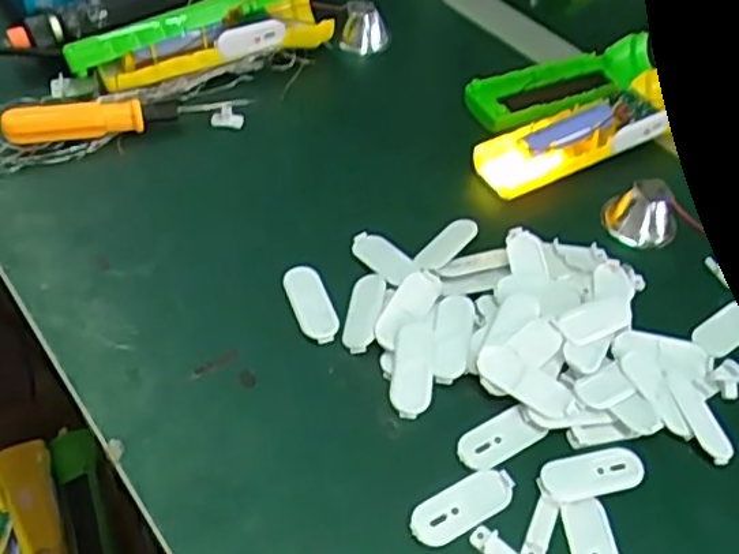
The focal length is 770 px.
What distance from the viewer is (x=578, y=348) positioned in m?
0.382

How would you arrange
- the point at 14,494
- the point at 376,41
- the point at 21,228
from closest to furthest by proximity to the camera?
1. the point at 21,228
2. the point at 376,41
3. the point at 14,494

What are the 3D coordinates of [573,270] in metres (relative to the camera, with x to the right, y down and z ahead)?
(0.115, -0.003, 0.431)

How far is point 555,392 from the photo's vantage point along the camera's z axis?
36.9 cm

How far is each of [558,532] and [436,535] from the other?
5.2cm

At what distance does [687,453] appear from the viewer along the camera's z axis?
1.179 ft

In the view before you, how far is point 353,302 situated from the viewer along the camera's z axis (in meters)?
0.407

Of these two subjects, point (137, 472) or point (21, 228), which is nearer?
point (137, 472)

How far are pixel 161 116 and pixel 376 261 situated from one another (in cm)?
18.6

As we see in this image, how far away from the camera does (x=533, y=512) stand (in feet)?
1.093

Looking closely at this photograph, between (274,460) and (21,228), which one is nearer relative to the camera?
(274,460)

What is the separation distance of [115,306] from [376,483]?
0.165 m

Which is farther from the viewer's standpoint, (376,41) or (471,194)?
(376,41)

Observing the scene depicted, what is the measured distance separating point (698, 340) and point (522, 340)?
3.98 inches

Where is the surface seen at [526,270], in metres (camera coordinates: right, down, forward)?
(0.084, -0.003, 0.409)

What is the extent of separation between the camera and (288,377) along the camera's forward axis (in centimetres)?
37.8

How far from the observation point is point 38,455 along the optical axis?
2.547ft

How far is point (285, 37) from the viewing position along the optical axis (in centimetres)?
54.1

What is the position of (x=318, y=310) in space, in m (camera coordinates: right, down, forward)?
(-0.026, 0.017, 0.397)

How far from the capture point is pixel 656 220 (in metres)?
0.455

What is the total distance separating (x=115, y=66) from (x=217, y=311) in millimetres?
210

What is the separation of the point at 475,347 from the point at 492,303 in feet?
0.114

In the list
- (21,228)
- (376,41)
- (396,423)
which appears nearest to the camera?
(396,423)
